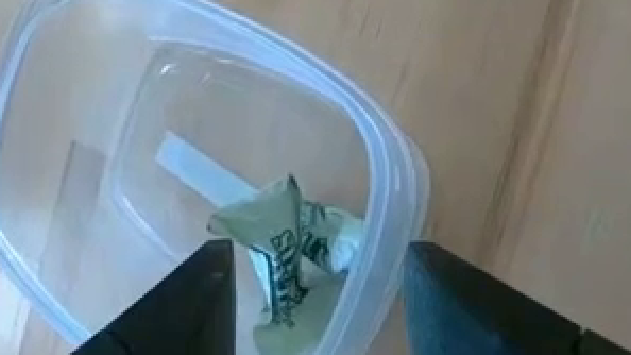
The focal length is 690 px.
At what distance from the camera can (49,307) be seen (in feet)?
0.832

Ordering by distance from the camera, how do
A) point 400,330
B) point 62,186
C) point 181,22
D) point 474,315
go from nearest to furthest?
1. point 474,315
2. point 400,330
3. point 181,22
4. point 62,186

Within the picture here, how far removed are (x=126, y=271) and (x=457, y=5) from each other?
0.141 m

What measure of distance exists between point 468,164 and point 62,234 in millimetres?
158

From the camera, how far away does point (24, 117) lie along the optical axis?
27.3 cm

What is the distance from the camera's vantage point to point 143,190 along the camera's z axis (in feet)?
0.773

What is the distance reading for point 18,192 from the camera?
10.69 inches

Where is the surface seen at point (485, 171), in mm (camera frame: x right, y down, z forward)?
(42, -2, 177)

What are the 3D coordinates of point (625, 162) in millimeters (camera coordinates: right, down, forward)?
(70, -4, 161)

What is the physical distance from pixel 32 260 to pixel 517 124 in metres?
0.190

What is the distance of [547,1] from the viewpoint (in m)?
0.171

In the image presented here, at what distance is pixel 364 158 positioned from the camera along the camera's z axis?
193mm

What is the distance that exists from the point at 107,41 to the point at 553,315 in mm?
209

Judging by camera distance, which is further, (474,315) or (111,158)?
(111,158)

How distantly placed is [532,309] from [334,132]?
0.395 feet

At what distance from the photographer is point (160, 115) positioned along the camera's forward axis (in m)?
0.233

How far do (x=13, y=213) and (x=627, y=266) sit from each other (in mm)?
223

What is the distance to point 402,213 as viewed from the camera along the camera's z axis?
17.8 centimetres

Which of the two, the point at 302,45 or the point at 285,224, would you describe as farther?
the point at 302,45

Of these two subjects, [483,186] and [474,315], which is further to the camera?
[483,186]

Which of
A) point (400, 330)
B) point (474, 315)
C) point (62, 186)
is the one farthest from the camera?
point (62, 186)

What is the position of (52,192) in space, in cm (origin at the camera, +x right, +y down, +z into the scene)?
(-10.3, 0.6, 26.1)

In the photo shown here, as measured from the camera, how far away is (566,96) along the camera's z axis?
0.553ft
